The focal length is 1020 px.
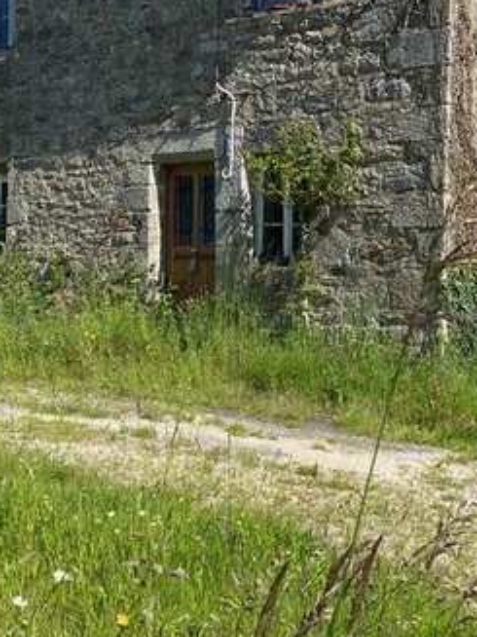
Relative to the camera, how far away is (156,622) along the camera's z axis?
278cm

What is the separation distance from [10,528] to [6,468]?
1.10m

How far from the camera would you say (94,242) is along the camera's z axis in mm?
12379

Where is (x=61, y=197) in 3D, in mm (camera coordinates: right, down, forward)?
(-2173, -1498, 12734)

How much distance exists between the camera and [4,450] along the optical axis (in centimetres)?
550

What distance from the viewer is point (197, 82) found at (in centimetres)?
1140

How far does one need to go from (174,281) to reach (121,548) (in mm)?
8363

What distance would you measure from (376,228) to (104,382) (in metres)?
3.03

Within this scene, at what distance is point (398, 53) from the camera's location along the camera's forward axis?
382 inches

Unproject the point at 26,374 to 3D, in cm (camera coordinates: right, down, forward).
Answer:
(-193, 51, 951)

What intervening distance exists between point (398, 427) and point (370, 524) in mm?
3115

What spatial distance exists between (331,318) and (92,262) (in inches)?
140

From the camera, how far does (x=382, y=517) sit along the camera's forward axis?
474cm

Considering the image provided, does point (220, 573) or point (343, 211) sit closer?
point (220, 573)

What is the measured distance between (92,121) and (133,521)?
917cm

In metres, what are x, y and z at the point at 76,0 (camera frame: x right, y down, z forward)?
(-1.99, -3.94, 12.67)

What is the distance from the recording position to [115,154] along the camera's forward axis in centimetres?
1218

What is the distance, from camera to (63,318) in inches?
447

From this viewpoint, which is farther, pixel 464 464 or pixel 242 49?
pixel 242 49

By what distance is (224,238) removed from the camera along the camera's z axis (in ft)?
36.3

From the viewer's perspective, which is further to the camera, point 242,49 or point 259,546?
point 242,49

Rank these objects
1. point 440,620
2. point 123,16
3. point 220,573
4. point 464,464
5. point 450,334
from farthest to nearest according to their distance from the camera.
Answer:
point 123,16 > point 450,334 > point 464,464 > point 220,573 > point 440,620

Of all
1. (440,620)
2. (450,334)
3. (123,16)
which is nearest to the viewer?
(440,620)
